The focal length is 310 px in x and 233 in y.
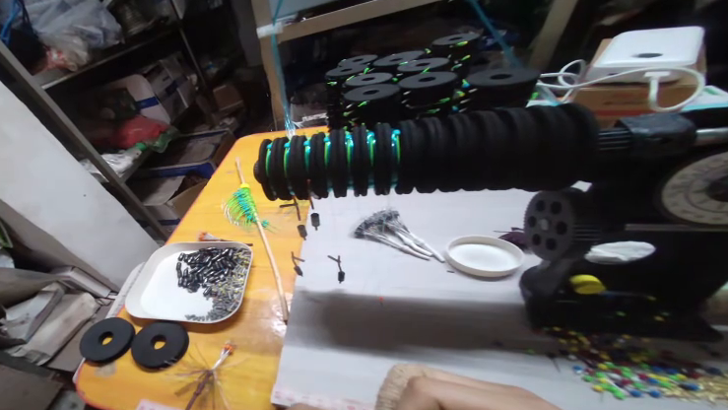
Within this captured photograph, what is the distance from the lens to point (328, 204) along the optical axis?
1.379ft

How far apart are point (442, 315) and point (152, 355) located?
0.26m

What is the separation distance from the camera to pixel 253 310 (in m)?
0.29

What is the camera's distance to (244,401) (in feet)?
0.73

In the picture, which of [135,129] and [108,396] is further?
[135,129]

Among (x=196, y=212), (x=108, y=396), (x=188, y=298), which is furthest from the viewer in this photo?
(x=196, y=212)

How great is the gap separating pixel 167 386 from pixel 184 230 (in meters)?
0.26

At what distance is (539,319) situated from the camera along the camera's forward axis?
299 mm

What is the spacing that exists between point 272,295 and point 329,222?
136mm

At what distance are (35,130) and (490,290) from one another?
3.042ft

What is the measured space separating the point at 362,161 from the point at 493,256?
18.5 cm

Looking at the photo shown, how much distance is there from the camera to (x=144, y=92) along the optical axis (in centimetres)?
103.5

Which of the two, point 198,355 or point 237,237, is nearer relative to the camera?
point 198,355

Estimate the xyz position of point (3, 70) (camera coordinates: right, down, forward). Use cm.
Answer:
(-75.9, -42.0, 47.8)

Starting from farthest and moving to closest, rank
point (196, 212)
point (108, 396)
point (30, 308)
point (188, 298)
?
point (30, 308) > point (196, 212) > point (188, 298) > point (108, 396)

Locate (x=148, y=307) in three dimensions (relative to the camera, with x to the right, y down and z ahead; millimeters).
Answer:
(-222, 152, 282)

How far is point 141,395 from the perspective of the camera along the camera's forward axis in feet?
0.69

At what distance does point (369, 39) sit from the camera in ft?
3.07

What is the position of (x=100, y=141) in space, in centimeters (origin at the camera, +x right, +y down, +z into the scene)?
(-88.1, -32.1, 88.5)

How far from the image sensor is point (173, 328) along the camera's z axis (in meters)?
0.26

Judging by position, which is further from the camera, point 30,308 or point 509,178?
point 30,308

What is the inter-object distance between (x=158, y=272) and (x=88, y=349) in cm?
13.0

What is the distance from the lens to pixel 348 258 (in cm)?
34.6
